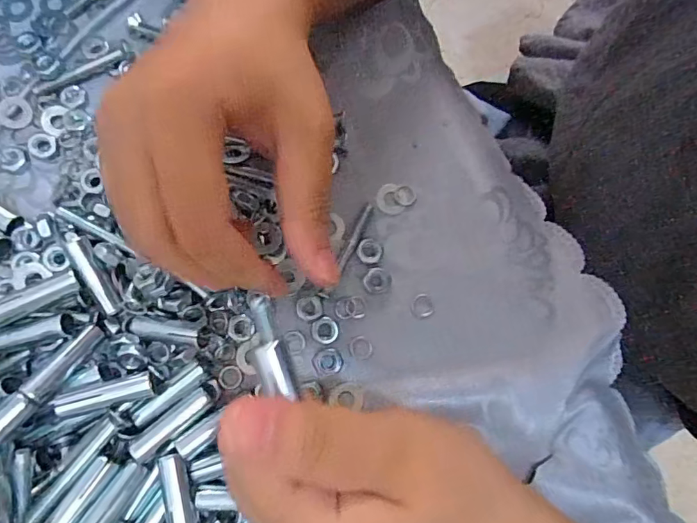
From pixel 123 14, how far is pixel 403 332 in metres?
0.231

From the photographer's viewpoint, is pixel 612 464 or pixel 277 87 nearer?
pixel 277 87

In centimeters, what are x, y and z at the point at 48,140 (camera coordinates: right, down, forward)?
(-15.7, -6.4, 25.3)

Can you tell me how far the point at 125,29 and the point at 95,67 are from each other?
0.096 feet

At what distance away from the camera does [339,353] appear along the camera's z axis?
0.786 feet

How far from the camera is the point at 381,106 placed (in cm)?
26.3

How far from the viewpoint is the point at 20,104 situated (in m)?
0.253

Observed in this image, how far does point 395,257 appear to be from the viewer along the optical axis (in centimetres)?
24.9

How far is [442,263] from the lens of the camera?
0.823 ft

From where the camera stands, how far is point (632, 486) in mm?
236

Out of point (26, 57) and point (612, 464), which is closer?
point (612, 464)

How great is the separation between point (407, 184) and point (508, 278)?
0.072 m

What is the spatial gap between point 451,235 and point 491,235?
0.021 meters

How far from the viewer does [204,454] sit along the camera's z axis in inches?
8.57

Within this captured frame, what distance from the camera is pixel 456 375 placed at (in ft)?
0.780

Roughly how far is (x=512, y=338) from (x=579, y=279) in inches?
2.06

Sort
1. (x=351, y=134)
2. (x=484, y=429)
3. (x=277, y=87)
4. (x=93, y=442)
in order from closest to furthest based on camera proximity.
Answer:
(x=277, y=87) < (x=93, y=442) < (x=484, y=429) < (x=351, y=134)

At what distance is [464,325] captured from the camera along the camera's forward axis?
9.60 inches

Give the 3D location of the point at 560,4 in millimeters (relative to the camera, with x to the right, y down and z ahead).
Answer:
(484, -587, 1102)

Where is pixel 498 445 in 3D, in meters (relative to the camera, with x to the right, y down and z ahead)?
(0.072, 0.088, 0.231)

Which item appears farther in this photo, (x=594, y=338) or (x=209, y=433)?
(x=594, y=338)

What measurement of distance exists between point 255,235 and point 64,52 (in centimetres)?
14.7

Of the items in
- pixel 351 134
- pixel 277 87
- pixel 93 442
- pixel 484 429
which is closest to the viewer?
pixel 277 87
